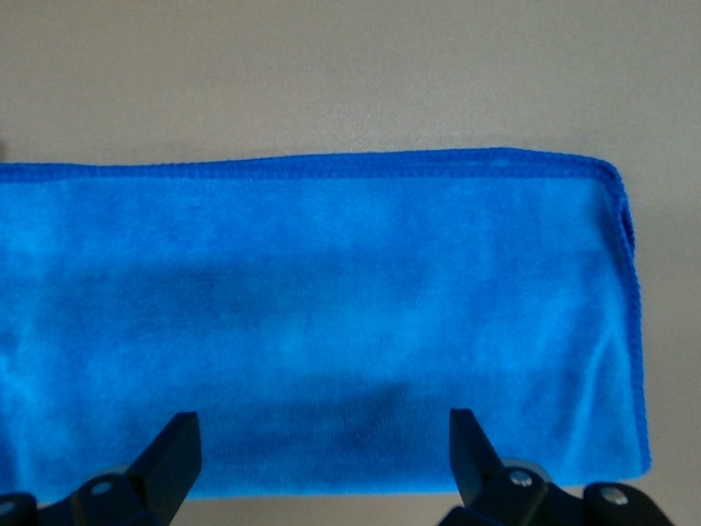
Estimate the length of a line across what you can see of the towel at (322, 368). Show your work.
Physical span ≈ 15.1 cm
Edges: (316, 156), (326, 495)
Apparent span = √((326 - 316)² + (495 - 156)²) = 339 px
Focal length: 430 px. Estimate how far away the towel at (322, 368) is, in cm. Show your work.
Distance = focal length × physical span / apparent span = 430 × 15.1 / 339 = 19.2 cm
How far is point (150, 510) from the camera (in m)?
0.113
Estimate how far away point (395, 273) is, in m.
0.185
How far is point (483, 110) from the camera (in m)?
0.184
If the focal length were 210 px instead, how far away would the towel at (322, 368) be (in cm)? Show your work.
Distance = focal length × physical span / apparent span = 210 × 15.1 / 339 = 9.4 cm
